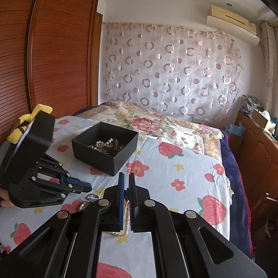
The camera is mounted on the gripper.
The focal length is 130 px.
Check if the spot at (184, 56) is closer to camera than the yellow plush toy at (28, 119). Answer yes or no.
No
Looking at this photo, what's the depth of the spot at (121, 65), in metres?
1.962
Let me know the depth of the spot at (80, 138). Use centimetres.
31.9
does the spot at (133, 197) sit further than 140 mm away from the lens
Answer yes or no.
No
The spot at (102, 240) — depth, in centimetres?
15.8
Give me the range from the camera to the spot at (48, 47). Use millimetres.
635
